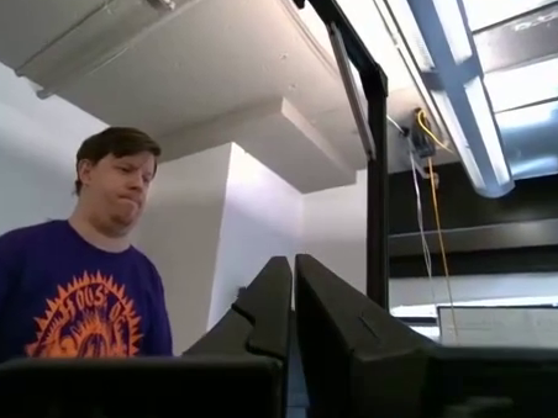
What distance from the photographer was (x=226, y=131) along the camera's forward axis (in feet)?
9.01

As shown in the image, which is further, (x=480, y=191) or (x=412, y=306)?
(x=412, y=306)

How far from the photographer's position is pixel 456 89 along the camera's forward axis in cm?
189.1

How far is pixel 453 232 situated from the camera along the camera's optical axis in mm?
3254

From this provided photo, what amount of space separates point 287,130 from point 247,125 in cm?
26.5

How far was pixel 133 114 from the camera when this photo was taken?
2781mm

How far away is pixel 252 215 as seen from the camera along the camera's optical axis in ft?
9.47

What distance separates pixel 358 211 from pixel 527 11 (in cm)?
170.1

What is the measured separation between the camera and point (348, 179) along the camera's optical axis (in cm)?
321.5

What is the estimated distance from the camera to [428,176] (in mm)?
3432

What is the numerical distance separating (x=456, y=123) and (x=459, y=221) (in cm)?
133.6

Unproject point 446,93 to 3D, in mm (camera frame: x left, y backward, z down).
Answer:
(-791, -1945, -552)

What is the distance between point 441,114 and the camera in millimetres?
2080

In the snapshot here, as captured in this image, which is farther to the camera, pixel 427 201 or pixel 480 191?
pixel 427 201

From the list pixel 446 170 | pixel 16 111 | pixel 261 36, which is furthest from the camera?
pixel 446 170

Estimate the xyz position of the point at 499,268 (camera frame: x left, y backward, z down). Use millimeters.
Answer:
(-1628, -3076, 438)

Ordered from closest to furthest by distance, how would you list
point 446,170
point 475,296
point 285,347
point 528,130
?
1. point 285,347
2. point 528,130
3. point 475,296
4. point 446,170

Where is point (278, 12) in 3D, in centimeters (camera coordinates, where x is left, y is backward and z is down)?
(0.5, -197.1, -97.3)

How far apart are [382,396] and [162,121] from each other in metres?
2.99

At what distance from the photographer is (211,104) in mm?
2640

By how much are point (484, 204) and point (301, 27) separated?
6.785 feet

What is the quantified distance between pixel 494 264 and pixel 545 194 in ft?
2.04

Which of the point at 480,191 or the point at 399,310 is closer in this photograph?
the point at 480,191
